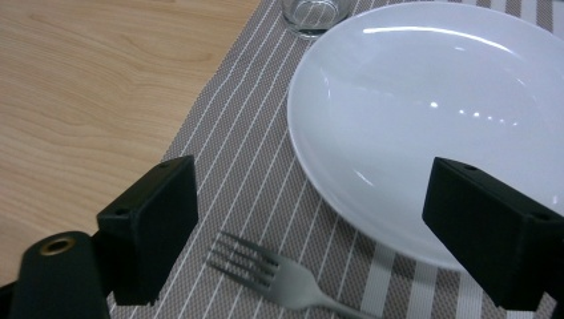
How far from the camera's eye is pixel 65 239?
6.2 cm

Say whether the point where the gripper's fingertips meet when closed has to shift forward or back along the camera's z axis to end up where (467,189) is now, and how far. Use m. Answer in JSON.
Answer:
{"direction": "back", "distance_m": 0.034}

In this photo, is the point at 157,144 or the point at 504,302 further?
the point at 157,144

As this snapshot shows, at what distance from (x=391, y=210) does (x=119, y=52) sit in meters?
0.263

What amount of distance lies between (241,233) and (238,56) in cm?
14.9

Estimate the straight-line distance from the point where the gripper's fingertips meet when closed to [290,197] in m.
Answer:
0.073

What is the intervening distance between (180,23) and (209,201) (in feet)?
0.603

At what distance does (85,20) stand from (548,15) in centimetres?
41.6

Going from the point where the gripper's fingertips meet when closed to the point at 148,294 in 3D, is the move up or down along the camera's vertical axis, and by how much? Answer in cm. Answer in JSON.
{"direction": "down", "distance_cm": 2.6}

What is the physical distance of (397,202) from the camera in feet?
0.554

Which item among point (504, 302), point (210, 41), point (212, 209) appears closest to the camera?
point (504, 302)

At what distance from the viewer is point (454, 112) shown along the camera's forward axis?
19.7 centimetres

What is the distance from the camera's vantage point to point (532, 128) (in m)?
0.186

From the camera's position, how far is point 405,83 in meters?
0.212

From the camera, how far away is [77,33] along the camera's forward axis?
0.913 feet

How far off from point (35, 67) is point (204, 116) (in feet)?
0.586

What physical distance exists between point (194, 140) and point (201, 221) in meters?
0.061

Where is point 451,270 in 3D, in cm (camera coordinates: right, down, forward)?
(9.2, 6.0, 15.5)

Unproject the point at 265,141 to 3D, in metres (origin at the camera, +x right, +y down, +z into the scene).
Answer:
(-0.011, -0.012, 0.203)

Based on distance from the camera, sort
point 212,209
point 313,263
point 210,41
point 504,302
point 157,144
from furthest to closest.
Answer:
point 210,41 → point 157,144 → point 212,209 → point 313,263 → point 504,302

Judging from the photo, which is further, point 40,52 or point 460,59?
point 40,52

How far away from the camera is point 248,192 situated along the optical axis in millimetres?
187

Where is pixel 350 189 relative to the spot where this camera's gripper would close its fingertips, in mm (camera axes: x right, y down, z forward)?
(32, 11, 57)

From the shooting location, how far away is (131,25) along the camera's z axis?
0.276 m

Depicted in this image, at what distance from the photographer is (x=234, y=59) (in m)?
0.243

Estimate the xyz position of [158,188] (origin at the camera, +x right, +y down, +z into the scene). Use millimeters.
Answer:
(-31, 7, 74)

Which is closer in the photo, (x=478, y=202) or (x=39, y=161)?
(x=478, y=202)
